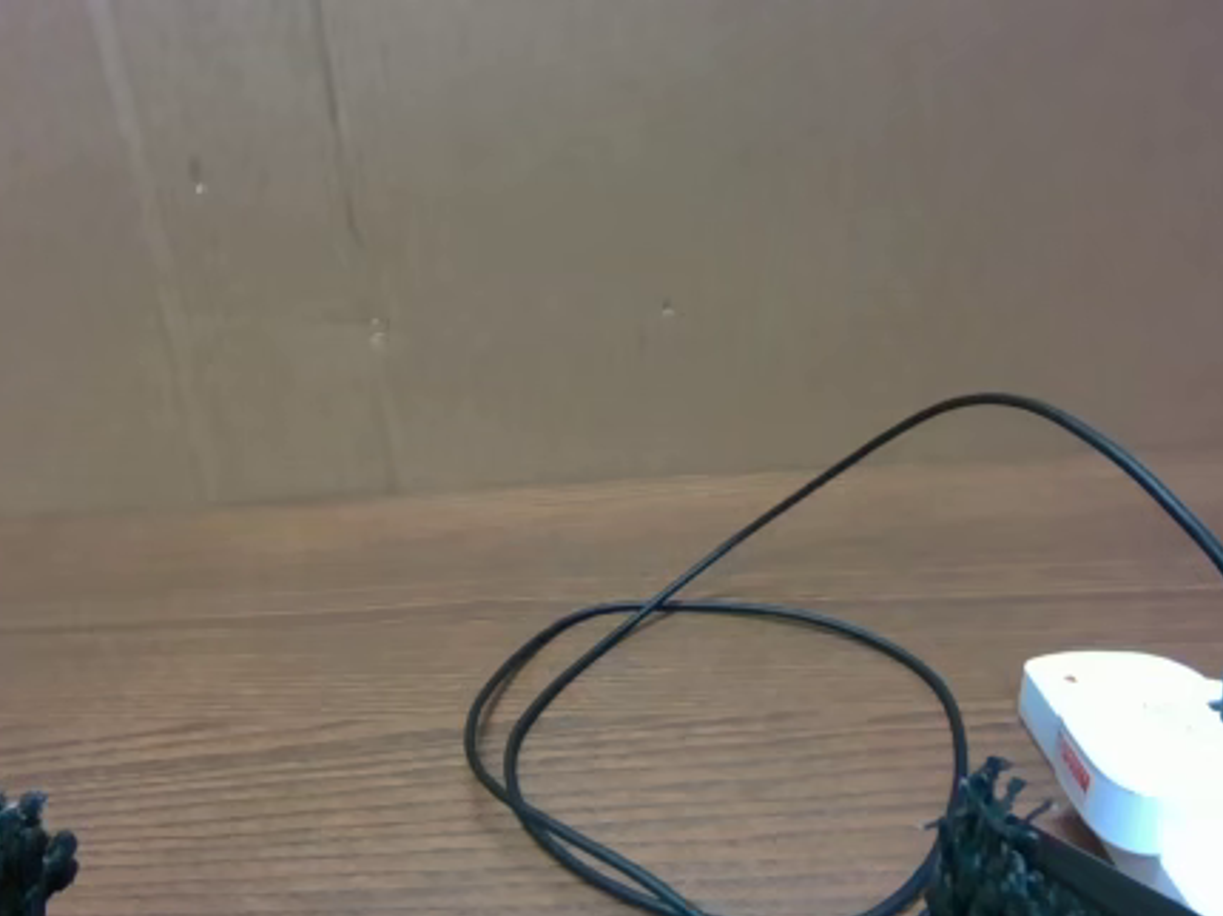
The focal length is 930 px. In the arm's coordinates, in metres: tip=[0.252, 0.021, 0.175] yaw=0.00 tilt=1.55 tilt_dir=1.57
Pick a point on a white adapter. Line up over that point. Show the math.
White adapter: pixel (1215, 800)
Spot straight below the gripper: below the image
Offset right in the image ≈ 0.192 m
Offset up in the image ≈ 0.132 m
Image right, in the arm's axes = (cos(yaw), sin(yaw)) = (cos(0.00), sin(0.00)) = (1.000, 0.000)
Image up, in the arm's axes = (-sin(yaw), cos(yaw)) = (0.000, 1.000)
Move = offset right × image right + offset up × image up = 0.192 × (1.000, 0.000) + 0.132 × (0.000, 1.000) = (0.192, 0.132) m
New position = tip + move = (0.252, 0.021) + (0.192, 0.132) = (0.444, 0.153) m
Distance to move = √(0.192² + 0.132²) = 0.233 m
Lined up before moving (within 0.02 m)? 0.233 ≥ 0.02, so no
